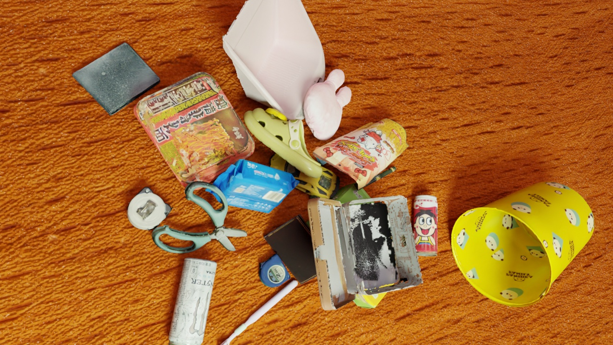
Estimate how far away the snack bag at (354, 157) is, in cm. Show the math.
Endpoints: (326, 163), (402, 126)
Real size ~ 17.8 cm
Size in pixels = sqrt((402 - 326)**2 + (163 - 126)**2) = 85 px
Focal length ~ 440 px
Distance = focal length * real size / size in pixels = 440 * 17.8 / 85 = 92.1 cm
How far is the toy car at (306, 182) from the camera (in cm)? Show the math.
Endpoints: (270, 166), (339, 185)
Real size ~ 14.8 cm
Size in pixels = sqrt((339 - 270)**2 + (185 - 166)**2) = 72 px
Distance = focal length * real size / size in pixels = 440 * 14.8 / 72 = 90.4 cm
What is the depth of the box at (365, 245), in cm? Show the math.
Endpoints: (314, 198), (336, 309)
Real size ~ 20.4 cm
Size in pixels = sqrt((336 - 314)**2 + (309 - 198)**2) = 113 px
Distance = focal length * real size / size in pixels = 440 * 20.4 / 113 = 79.4 cm
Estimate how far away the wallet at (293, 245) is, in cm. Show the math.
Endpoints: (278, 227), (315, 277)
Real size ~ 12.0 cm
Size in pixels = sqrt((315 - 278)**2 + (277 - 227)**2) = 62 px
Distance = focal length * real size / size in pixels = 440 * 12.0 / 62 = 85.2 cm
